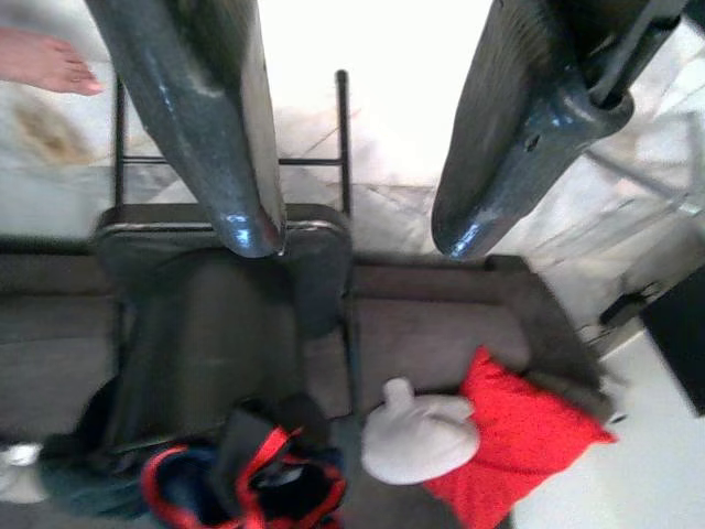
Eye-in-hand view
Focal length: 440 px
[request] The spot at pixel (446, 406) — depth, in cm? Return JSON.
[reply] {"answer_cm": 101.9}
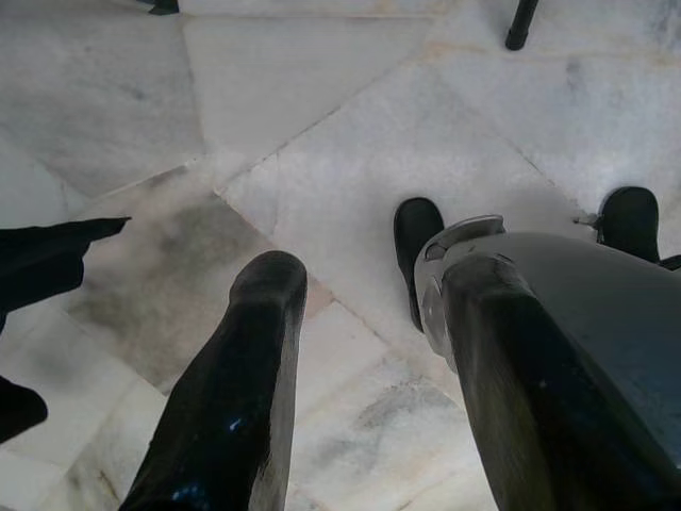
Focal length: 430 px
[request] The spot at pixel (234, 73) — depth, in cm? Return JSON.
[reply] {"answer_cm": 56.4}
